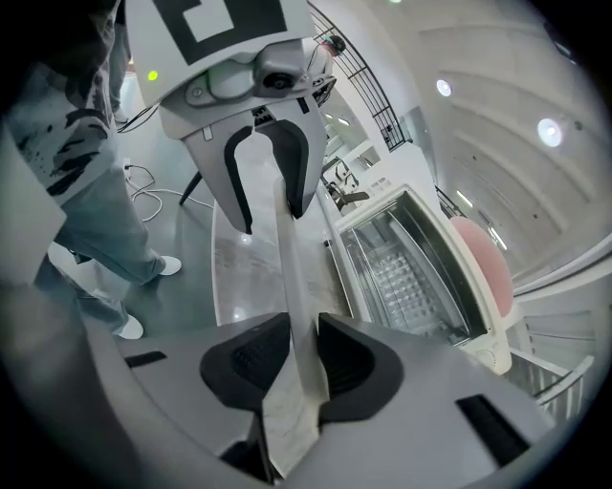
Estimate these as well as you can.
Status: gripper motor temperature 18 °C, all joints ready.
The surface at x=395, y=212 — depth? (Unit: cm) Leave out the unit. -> 32
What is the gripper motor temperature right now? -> The gripper motor temperature is 18 °C.
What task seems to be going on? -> Handling a long pale strip with two grippers
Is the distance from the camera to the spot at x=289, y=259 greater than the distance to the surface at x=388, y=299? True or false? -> false
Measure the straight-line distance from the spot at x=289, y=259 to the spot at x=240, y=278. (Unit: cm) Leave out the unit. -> 8
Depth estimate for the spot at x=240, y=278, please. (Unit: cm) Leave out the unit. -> 16
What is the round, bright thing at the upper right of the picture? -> A ceiling light
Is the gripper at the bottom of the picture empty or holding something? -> It is holding a long, pale, flat piece.
